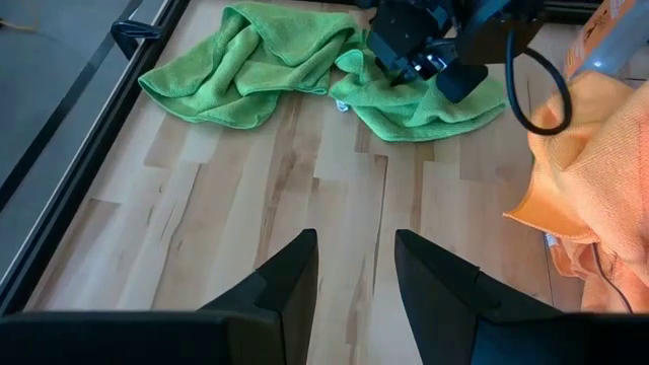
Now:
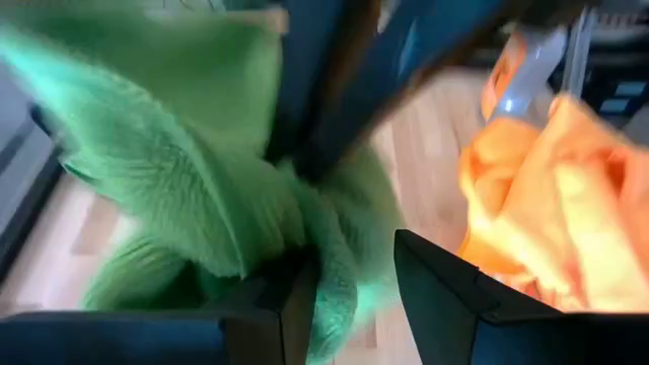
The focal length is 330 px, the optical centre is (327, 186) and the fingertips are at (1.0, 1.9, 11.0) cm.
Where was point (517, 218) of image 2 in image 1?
[590, 176]
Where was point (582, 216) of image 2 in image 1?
out of view
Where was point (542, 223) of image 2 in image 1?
[618, 183]
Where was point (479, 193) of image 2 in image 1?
[548, 149]
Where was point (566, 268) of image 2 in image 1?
[636, 234]
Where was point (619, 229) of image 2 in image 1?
out of view
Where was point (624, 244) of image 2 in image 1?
out of view
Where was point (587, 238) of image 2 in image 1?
out of view
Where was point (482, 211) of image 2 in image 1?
[549, 167]
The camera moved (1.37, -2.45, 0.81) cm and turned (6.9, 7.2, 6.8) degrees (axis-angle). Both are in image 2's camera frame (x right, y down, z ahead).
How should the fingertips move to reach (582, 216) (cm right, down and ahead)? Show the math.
In image 1: out of view, so can't triangulate
Depth by eye ≈ 25.3 cm
Right of the camera ≈ 19.9 cm
Down from the camera ≈ 2.4 cm
Offset = (right, down, depth) - fingertips = (19.9, 2.4, 25.3) - (1.0, 1.9, 11.0) = (18.9, 0.5, 14.3) cm
Would closing now pinch that exact spot? no
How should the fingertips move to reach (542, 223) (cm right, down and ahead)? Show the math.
In image 1: (618, 183)
Lens distortion: small
With the camera's turn undone = (618, 183) rotated by (-6.9, -7.2, -6.8) degrees = (552, 192)
Parallax in y = 192 - 223 = -31 px
Pixels from centre = 192 - 186 = 6 px
Depth = (focal length × move down - pixels from centre × move ahead) / parallax = (330 × (-2.45) - 6 × 0.81) / (-31) = (-808.5 - 4.86) / (-31) = -813.36 / (-31) = 26.2 cm
Right of the camera ≈ 17.2 cm
Down from the camera ≈ 3.0 cm
Offset = (right, down, depth) - fingertips = (17.2, 3.0, 26.2) - (1.0, 1.9, 11.0) = (16.2, 1.1, 15.2) cm
Would closing now pinch that exact spot? no
